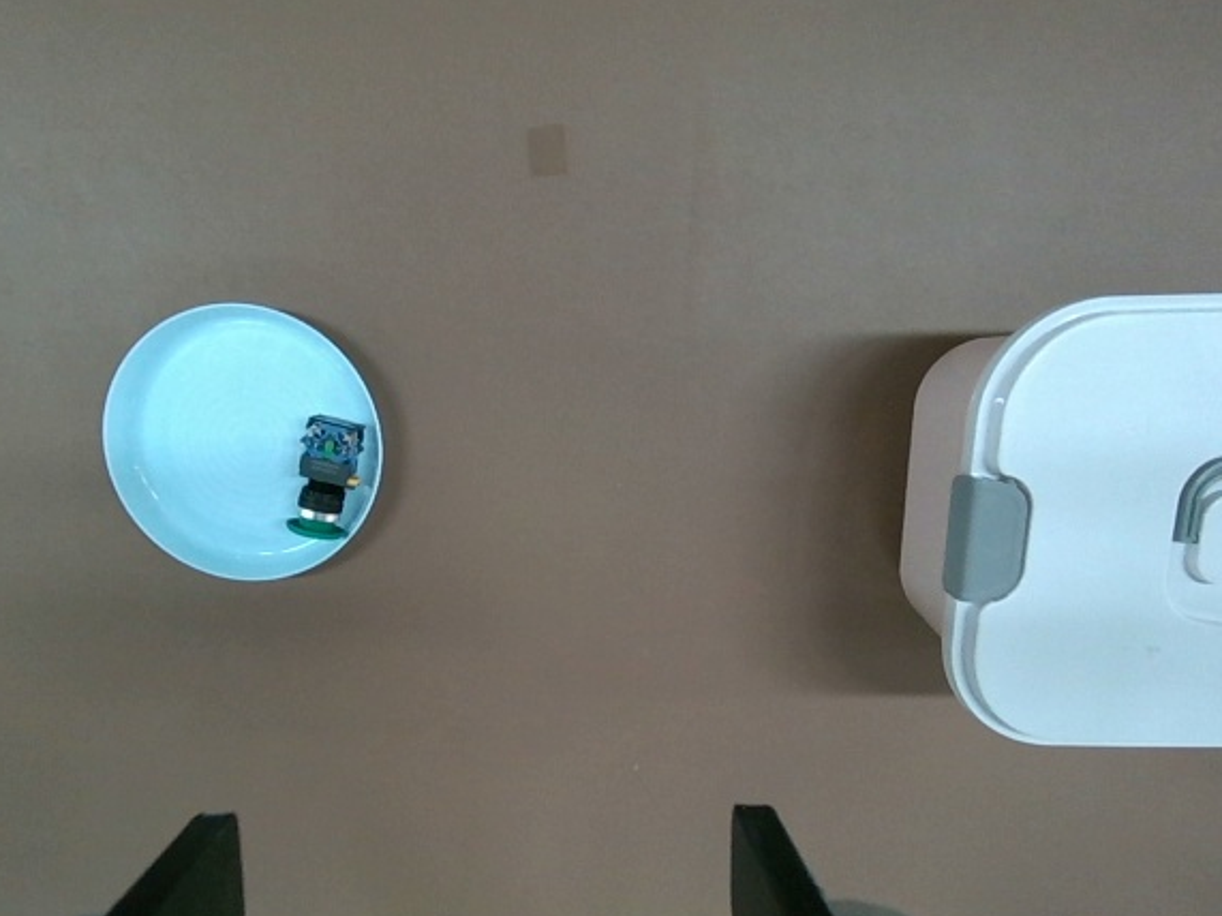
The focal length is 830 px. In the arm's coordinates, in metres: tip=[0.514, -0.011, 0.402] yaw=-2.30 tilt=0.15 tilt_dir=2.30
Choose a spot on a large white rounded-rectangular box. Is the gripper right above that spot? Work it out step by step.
Large white rounded-rectangular box: at (1062, 516)
Going straight down, the gripper lands at: (538, 458)
Offset right in the image ≈ 0.263 m
Offset up in the image ≈ -0.006 m
Image right, in the arm's axes = (cos(yaw), sin(yaw)) = (cos(-2.30), sin(-2.30)) = (-0.666, -0.746)
Image up, in the arm's axes = (-sin(yaw), cos(yaw)) = (0.746, -0.666)
Move = offset right * image right + offset up * image up = 0.263 * (-0.666, -0.746) + (-0.006) * (0.746, -0.666) = (-0.180, -0.192) m
Goal = tip + move = (0.514, -0.011) + (-0.180, -0.192) = (0.334, -0.203) m
Distance to move = sqrt((-0.180)^2 + (-0.192)^2) = 0.263 m
Lined up (within 0.02 m)? 0.263 >= 0.02, so no
